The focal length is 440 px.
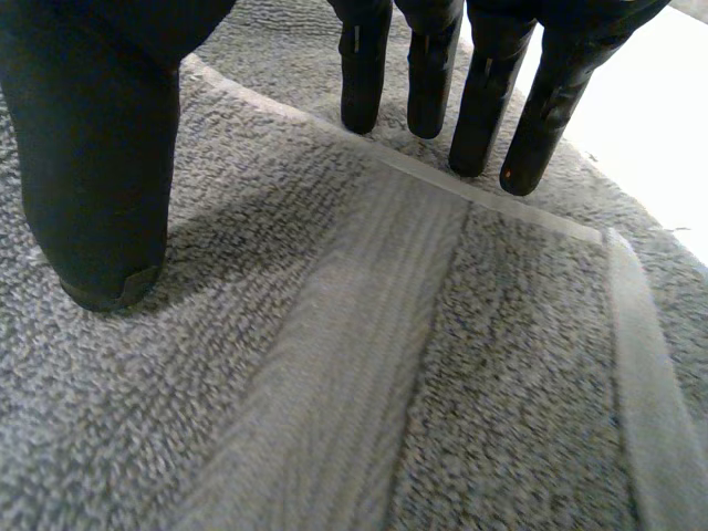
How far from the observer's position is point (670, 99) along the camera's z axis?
291mm

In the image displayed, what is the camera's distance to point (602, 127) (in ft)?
0.789

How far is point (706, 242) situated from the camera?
195 millimetres

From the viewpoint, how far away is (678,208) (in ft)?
0.677

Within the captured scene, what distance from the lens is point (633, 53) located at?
0.336m

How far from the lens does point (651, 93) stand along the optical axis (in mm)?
289

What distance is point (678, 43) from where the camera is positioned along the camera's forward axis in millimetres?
383

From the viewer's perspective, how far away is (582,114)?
246 mm

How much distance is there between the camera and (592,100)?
26.1 cm
